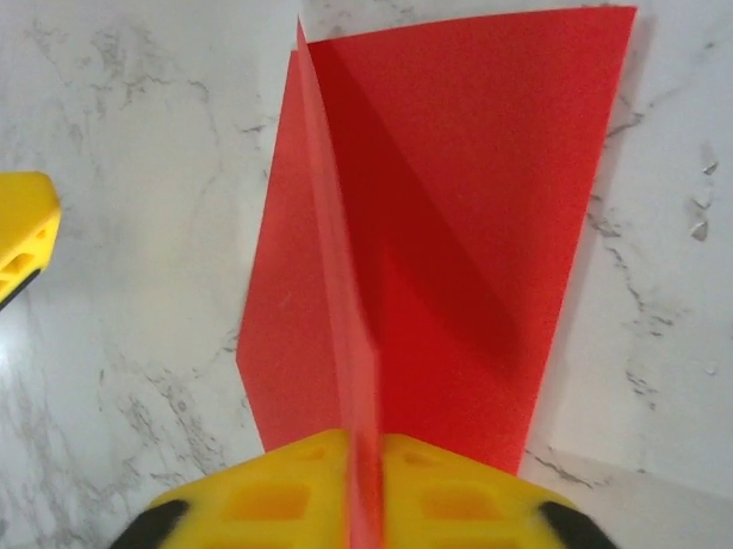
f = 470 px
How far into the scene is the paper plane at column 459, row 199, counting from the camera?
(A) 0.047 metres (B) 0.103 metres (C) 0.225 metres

B

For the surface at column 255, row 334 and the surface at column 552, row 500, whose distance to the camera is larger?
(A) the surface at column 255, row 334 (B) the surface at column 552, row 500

A

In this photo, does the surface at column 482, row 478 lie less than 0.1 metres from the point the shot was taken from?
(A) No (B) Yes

B

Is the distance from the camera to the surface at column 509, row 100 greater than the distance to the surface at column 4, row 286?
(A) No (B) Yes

A

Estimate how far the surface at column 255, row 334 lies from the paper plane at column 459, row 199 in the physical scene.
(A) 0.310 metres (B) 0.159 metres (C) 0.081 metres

C

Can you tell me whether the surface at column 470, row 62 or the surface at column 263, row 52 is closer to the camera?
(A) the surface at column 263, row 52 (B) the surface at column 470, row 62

B

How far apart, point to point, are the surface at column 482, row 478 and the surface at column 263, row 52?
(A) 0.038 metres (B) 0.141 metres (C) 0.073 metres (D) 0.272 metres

B

